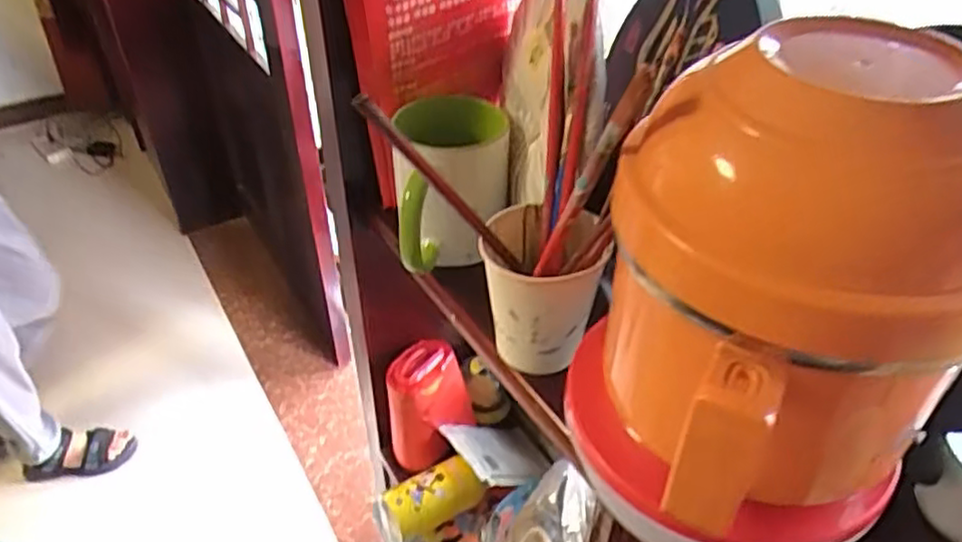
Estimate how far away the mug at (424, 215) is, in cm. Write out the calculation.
Edge pixels: (450, 95), (450, 267)
Real span: about 12.7 cm
Span in the image = 267 - 95 = 172 px
Focal length: about 700 px
Depth = focal length * real span / span in the image = 700 * 12.7 / 172 = 51.7 cm
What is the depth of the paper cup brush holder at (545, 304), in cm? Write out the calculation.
Edge pixels: (538, 204), (538, 375)
Real span: about 10.4 cm
Span in the image = 375 - 204 = 171 px
Depth = focal length * real span / span in the image = 700 * 10.4 / 171 = 42.6 cm
